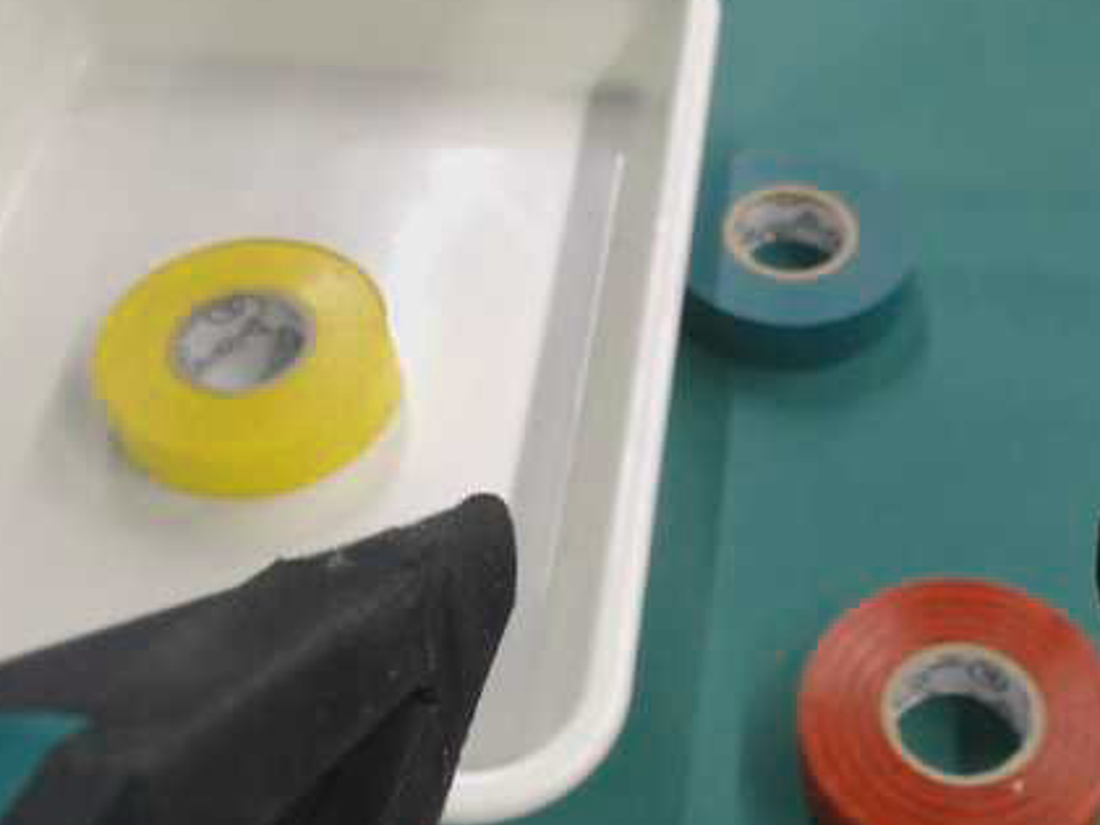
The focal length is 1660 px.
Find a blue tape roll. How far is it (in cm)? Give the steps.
Position in the image: (803, 285)
Opposite edges: (718, 243), (903, 289)
Size in the image = sqrt((903 - 718)**2 + (289 - 243)**2) = 191 px
Real size ~ 5.3 cm
Distance = focal length * real size / size in the image = 1660 * 5.3 / 191 = 46.1 cm
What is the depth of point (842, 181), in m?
0.48
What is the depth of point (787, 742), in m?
0.39
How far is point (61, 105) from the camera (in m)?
0.51
